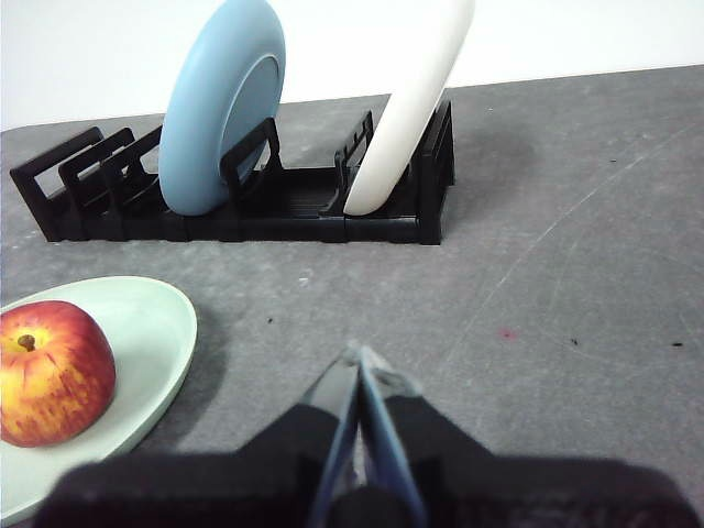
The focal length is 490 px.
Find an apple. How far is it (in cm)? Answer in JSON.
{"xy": [57, 371], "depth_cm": 25.0}
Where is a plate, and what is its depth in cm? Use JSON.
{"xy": [152, 352], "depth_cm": 33.7}
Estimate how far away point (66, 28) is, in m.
0.795
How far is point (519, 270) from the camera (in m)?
0.351
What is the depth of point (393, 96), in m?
0.307
